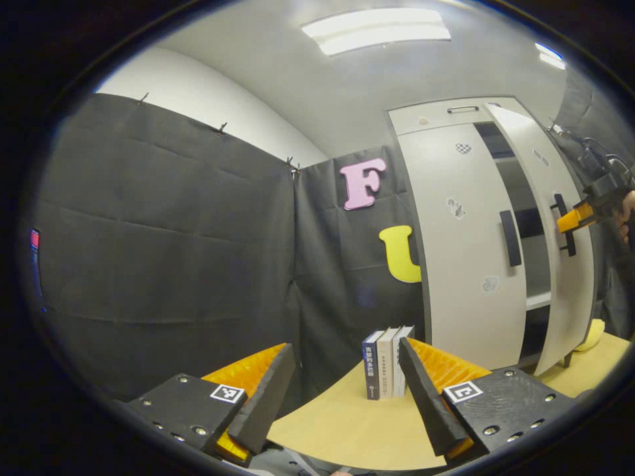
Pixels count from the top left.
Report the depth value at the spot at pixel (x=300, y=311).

Around 46.6 inches

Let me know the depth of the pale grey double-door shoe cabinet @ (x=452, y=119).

Around 18.1 inches

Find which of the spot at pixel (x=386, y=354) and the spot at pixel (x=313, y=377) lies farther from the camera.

The spot at pixel (x=313, y=377)

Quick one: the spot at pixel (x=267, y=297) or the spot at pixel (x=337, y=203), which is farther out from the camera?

The spot at pixel (x=337, y=203)

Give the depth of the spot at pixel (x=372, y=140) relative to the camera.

Around 99.5 inches

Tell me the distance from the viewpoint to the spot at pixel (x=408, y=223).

Around 40.6 inches

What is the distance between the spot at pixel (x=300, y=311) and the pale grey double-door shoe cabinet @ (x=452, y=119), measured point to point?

Around 50.5 inches

